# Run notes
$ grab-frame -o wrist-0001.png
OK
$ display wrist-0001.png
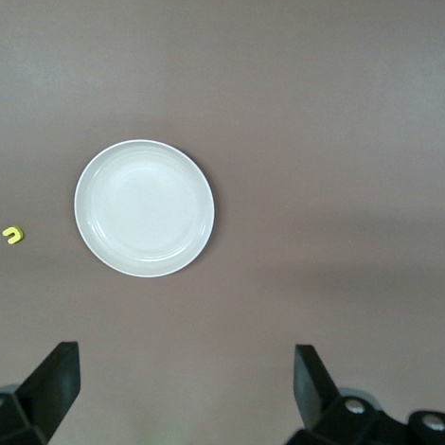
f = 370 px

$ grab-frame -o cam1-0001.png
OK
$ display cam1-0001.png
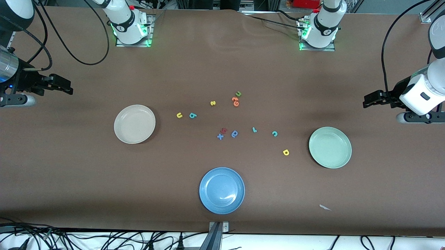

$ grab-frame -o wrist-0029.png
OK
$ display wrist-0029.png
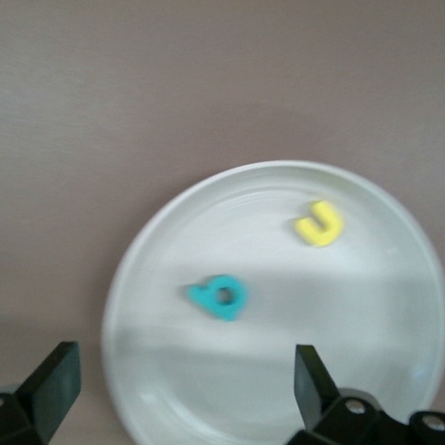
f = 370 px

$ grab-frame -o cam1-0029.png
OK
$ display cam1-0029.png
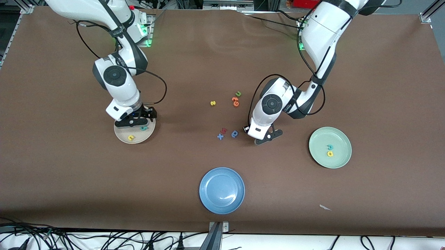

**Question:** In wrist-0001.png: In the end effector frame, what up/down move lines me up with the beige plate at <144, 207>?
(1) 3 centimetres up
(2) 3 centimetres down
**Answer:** 1

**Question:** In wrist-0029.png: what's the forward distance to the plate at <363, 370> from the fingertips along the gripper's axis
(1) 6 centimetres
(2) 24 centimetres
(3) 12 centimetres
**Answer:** 1

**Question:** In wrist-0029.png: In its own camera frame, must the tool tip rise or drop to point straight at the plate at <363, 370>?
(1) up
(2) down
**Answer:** 2

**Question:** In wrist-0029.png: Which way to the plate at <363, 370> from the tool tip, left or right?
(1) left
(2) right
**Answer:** 2

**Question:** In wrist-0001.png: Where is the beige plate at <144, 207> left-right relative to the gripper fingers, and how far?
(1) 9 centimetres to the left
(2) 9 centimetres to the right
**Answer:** 1

